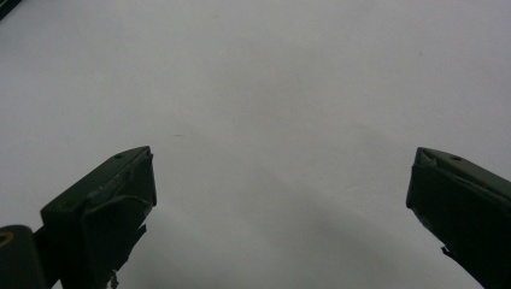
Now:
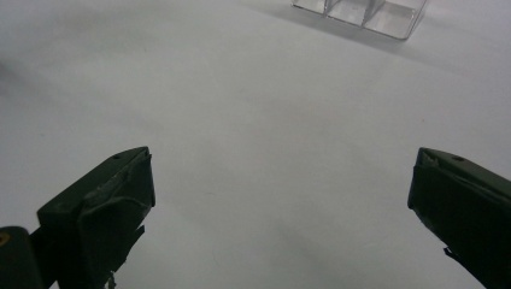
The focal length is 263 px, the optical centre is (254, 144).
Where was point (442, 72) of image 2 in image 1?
out of view
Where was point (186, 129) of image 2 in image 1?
[149, 62]
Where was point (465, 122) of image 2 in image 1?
[467, 54]
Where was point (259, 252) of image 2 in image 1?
[235, 197]
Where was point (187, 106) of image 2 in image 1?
[149, 35]
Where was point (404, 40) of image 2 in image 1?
out of view
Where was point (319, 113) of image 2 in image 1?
[306, 44]
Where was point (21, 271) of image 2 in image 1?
on the gripper
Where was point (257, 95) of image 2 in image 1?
[233, 22]
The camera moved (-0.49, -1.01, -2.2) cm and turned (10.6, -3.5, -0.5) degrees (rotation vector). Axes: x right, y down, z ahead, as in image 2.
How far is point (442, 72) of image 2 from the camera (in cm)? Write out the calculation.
Same point in image 1: out of view, so can't triangulate
Depth by eye ≈ 22.1 cm
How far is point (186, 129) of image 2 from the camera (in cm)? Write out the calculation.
Same point in image 1: (149, 62)
Lens distortion: small
With the camera's turn undone = (149, 62) rotated by (-10.6, 3.5, 0.5) degrees = (171, 113)
Shift in y = 113 - 129 = -16 px
Pixels from centre = 113 - 144 = -31 px
Depth = (focal length * move down - pixels from centre * move ahead) / shift = (263 * (-1.01) - (-31) * (-2.2)) / (-16) = (-265.63 - 68.2) / (-16) = -333.83 / (-16) = 20.9 cm
